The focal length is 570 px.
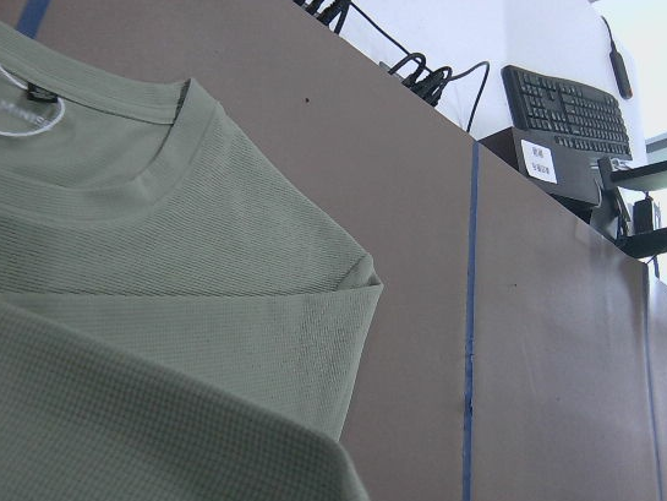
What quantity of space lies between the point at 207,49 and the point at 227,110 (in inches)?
1.69

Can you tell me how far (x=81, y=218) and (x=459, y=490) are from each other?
34.9cm

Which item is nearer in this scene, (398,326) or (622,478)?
(398,326)

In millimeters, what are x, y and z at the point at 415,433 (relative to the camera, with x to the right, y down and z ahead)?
(62, 139, 433)

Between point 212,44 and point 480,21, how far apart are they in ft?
2.06

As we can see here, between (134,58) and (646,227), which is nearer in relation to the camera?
(134,58)

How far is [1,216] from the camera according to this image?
26.8cm

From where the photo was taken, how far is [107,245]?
300 millimetres

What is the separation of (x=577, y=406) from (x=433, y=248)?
0.27 metres

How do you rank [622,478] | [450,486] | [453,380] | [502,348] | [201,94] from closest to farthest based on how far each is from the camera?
[201,94] < [450,486] < [453,380] < [502,348] < [622,478]

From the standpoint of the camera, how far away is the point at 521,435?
53.0cm

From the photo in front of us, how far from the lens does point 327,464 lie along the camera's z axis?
174 millimetres

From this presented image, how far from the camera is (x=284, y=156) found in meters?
0.41

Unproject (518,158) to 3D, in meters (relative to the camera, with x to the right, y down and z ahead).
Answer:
(0.234, -0.116, 0.728)

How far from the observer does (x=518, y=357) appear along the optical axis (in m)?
0.56

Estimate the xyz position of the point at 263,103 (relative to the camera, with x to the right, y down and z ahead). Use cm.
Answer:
(-4.9, -10.4, 40.3)

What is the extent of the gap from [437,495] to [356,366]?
0.417 feet

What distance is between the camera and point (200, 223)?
1.126 ft

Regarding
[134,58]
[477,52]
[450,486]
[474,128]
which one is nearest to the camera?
[134,58]

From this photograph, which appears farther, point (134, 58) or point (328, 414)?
point (328, 414)

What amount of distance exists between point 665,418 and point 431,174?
52.8 centimetres

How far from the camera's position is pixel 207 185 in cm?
35.4

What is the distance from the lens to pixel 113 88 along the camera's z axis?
0.33 m
